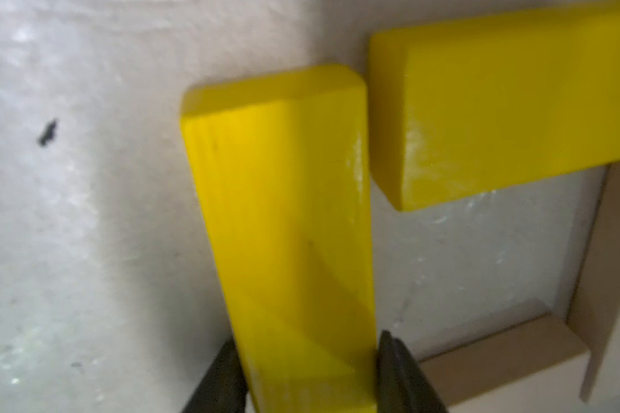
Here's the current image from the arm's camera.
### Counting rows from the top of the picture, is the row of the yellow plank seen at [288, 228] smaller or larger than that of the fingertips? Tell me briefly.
The row number is smaller for the yellow plank seen at [288, 228].

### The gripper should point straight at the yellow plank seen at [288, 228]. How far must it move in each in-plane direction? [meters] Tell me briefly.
Shift 0.005m to the left and 0.047m up.

